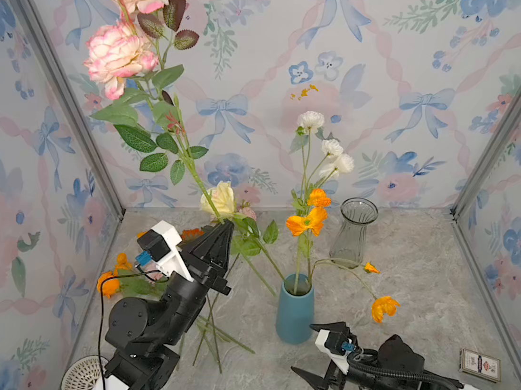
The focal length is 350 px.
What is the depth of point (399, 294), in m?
1.026
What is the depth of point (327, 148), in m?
0.759
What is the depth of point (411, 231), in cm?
118.1
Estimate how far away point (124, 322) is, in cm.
45.5
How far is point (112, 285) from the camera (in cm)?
99.7
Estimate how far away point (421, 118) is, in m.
1.009
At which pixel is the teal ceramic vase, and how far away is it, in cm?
(295, 315), 90.1 cm
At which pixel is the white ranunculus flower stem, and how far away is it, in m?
(331, 160), 0.769 m
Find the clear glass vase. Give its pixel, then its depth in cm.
(347, 248), 111.4 cm
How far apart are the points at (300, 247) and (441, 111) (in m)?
0.636
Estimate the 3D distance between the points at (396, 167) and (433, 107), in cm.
20.9
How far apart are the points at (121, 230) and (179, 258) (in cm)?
79.6
